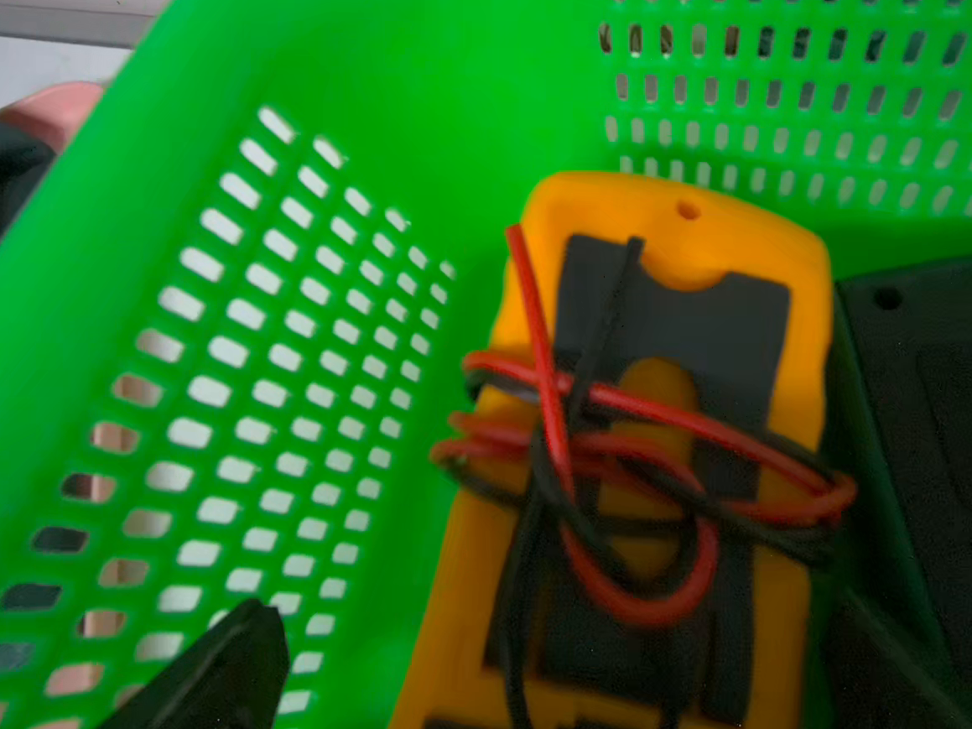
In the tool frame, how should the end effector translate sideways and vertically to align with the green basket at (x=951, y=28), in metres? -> 0.07 to the right, 0.08 up
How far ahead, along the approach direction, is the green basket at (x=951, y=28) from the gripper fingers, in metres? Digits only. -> 0.05
